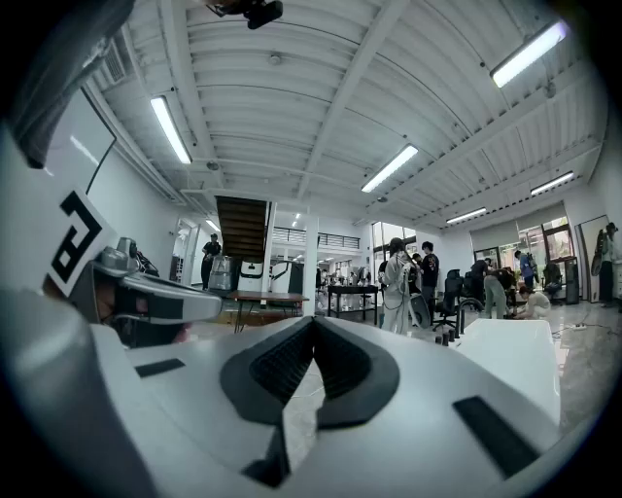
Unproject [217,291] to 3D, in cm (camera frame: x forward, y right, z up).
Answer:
(334.9, -245.9, -118.8)

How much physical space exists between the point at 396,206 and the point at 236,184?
415.3cm

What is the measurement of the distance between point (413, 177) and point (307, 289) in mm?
3130

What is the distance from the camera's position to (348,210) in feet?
12.180

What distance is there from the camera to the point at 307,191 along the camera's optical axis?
10.985 feet

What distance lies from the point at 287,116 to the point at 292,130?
24.4cm

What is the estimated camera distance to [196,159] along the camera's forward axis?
1.914m

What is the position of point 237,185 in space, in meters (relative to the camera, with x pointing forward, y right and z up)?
(3.056, -1.718, 1.399)

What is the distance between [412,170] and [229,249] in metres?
5.109

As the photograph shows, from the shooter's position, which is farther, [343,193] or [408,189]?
[343,193]

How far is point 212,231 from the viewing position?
4576 millimetres

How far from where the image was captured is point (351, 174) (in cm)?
266.1

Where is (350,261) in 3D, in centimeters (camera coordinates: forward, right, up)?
(635.6, 170.4, -68.6)

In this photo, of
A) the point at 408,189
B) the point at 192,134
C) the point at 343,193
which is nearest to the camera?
the point at 192,134

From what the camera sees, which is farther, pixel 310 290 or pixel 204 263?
pixel 204 263

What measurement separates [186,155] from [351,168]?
9.126ft

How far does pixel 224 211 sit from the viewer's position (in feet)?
11.946

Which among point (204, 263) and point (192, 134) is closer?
point (192, 134)

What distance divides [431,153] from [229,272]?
16.736 ft

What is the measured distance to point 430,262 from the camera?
8.734 ft

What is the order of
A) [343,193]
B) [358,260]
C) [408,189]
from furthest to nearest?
1. [358,260]
2. [343,193]
3. [408,189]

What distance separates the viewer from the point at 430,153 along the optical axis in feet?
5.868

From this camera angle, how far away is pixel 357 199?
3588 mm
